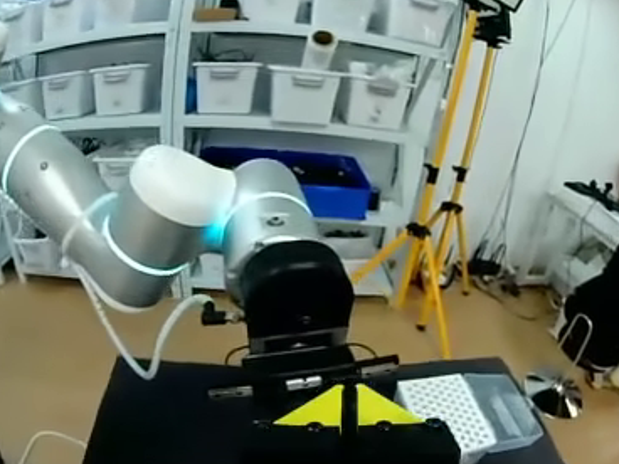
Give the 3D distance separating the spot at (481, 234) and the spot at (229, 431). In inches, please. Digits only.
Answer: 92.4
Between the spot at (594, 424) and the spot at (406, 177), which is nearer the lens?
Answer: spot at (594, 424)
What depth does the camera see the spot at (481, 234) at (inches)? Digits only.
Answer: 91.6
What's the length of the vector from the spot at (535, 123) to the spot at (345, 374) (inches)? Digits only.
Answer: 96.7
